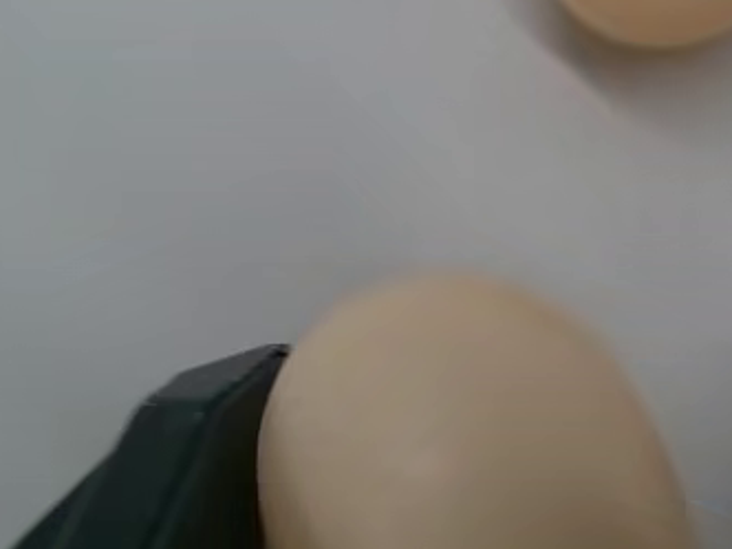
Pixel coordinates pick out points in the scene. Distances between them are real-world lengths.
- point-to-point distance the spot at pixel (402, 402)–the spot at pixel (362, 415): 0.4 cm
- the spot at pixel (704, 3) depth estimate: 9.5 cm
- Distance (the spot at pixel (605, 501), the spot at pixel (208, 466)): 3.4 cm
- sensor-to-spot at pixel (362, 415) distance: 7.7 cm
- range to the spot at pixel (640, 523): 7.4 cm
